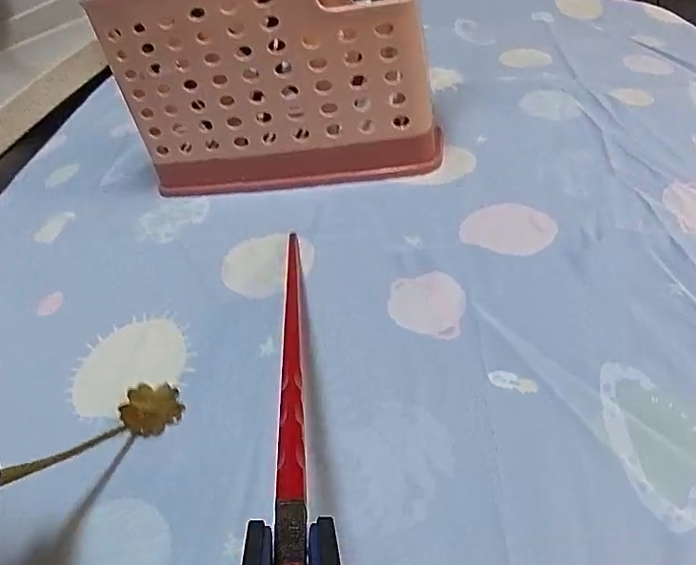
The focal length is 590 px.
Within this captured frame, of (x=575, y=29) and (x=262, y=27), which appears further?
(x=575, y=29)

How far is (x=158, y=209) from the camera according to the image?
36.7 cm

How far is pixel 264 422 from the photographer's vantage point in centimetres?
22.2

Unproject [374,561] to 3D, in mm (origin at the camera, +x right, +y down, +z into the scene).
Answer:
(10, 87, 171)

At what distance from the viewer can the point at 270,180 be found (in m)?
0.358

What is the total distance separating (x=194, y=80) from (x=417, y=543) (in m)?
0.271

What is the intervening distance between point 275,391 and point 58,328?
0.474 feet

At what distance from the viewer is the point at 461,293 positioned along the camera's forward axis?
0.845 ft

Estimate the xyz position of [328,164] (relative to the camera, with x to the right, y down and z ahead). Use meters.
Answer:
(-0.011, -0.070, 0.346)

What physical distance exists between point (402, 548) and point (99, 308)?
0.691ft

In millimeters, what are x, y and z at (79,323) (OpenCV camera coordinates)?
(-143, 19, 294)

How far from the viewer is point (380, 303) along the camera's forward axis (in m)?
0.262

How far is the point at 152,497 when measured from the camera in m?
0.203

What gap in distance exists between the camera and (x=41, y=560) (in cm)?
18.7

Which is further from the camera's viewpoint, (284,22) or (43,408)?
(284,22)

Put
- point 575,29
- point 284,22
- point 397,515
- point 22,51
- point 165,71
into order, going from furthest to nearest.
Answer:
point 22,51 > point 575,29 > point 165,71 > point 284,22 > point 397,515

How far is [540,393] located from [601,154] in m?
0.188

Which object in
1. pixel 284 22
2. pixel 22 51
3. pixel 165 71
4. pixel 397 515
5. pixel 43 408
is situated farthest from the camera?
pixel 22 51

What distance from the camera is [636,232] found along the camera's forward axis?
0.270m

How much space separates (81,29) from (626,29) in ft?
2.290

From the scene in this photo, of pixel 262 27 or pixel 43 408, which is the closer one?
pixel 43 408

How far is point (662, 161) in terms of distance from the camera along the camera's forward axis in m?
0.318

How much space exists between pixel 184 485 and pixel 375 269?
0.133 metres
